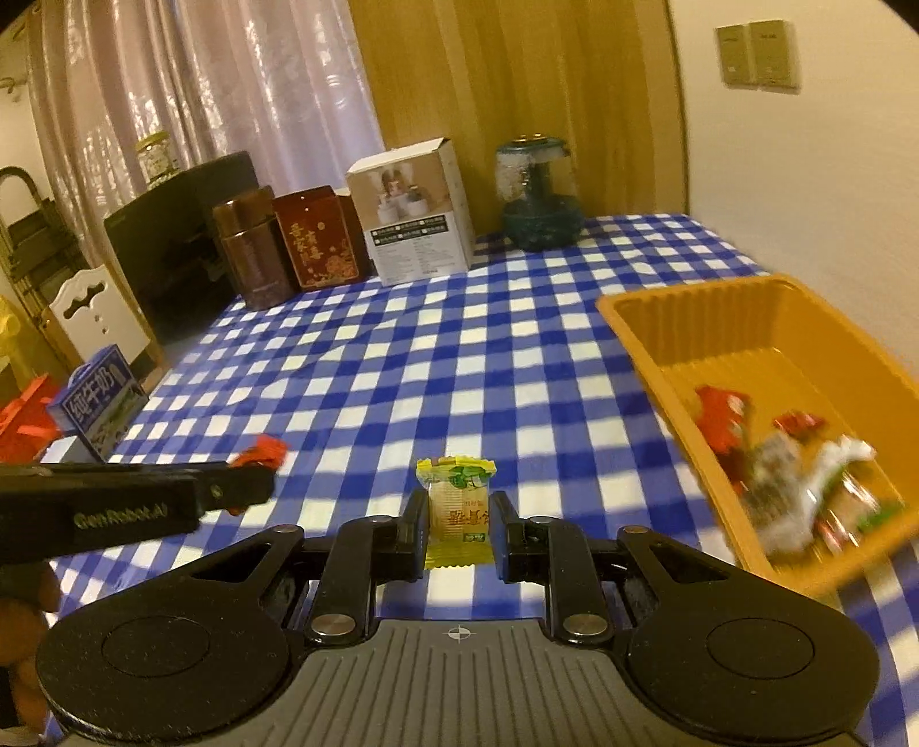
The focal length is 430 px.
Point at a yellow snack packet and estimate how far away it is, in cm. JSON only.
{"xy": [454, 481], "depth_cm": 14.5}
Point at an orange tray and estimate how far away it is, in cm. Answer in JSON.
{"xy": [767, 338], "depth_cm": 33.0}
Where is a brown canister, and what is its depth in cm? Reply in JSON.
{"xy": [247, 224], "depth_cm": 58.2}
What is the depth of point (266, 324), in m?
0.601
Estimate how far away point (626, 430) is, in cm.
30.4
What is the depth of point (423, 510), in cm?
11.7
